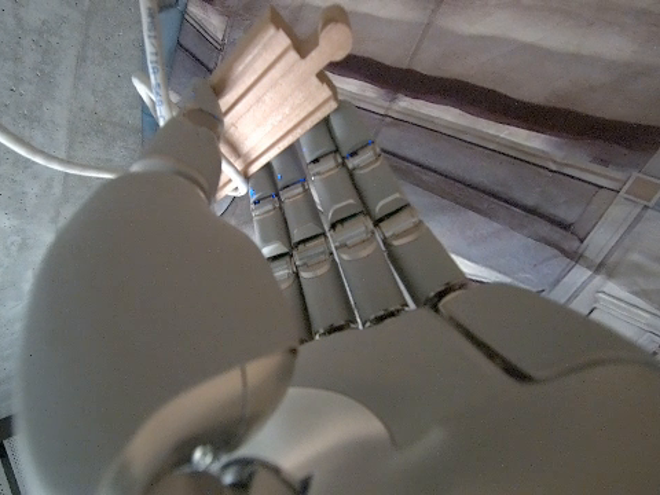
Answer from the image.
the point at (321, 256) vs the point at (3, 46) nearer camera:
The point at (321, 256).
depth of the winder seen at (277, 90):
11.6 centimeters.
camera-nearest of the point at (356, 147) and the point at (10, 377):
The point at (356, 147).
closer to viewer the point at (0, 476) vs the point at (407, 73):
The point at (407, 73).
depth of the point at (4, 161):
60.6 centimeters.
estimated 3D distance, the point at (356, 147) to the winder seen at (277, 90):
3.7 centimeters.
